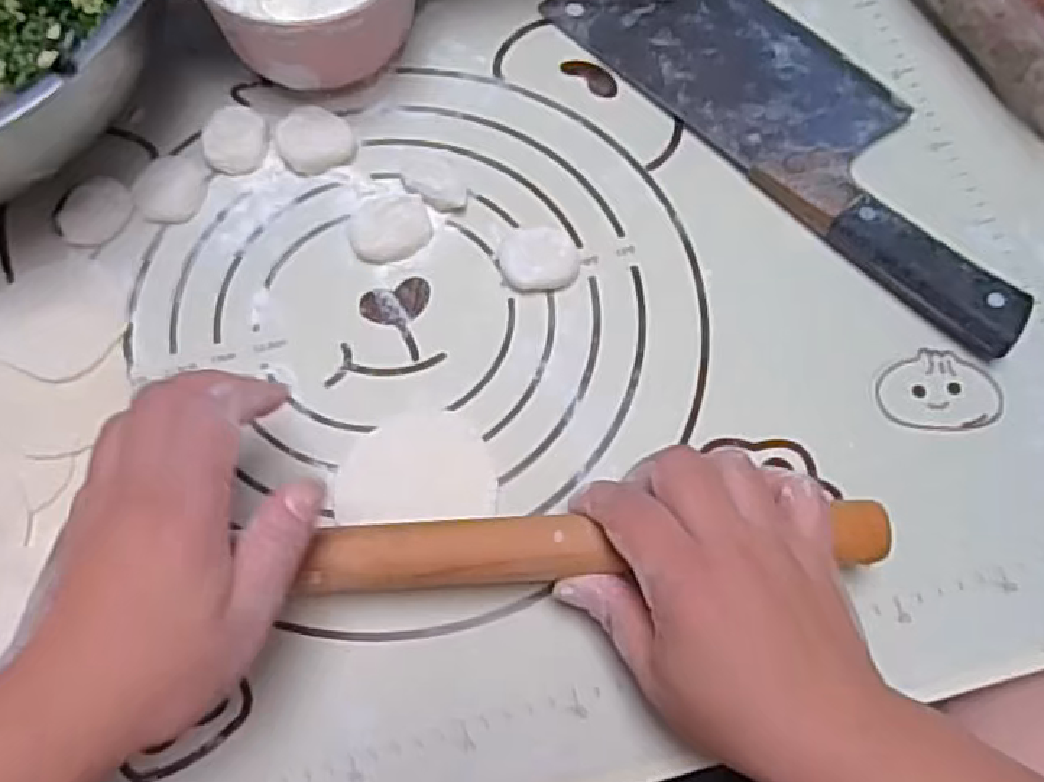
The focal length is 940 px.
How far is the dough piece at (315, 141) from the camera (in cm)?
47.8
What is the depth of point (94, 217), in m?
0.471
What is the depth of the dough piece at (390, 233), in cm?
45.8
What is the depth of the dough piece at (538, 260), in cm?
45.0
